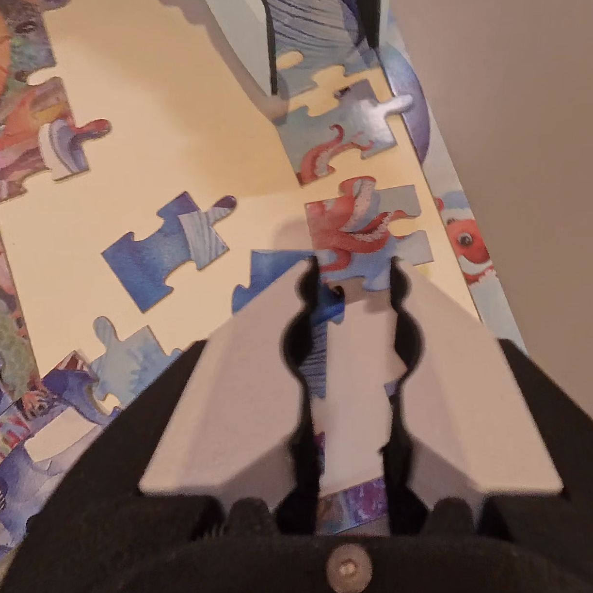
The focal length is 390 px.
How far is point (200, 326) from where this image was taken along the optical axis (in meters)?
0.178

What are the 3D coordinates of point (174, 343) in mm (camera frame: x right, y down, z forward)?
(-51, 20, 180)

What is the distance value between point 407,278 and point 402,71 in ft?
0.376

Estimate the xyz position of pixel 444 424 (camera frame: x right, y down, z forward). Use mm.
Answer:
(28, 24, 69)

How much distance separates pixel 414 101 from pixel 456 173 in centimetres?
3.8

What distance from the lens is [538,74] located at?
0.527ft

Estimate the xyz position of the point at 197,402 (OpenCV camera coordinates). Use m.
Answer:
(-0.018, 0.021, 0.080)

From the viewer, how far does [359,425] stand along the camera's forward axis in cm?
16.2

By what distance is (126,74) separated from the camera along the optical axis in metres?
0.196

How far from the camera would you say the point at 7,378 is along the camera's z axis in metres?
0.192

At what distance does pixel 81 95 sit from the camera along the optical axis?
7.83 inches

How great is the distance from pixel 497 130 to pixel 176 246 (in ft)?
0.497

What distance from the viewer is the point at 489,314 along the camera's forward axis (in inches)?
6.12

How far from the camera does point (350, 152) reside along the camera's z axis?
17.3cm

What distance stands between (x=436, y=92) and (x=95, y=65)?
0.158m

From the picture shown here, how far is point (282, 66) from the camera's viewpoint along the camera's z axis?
7.23 inches
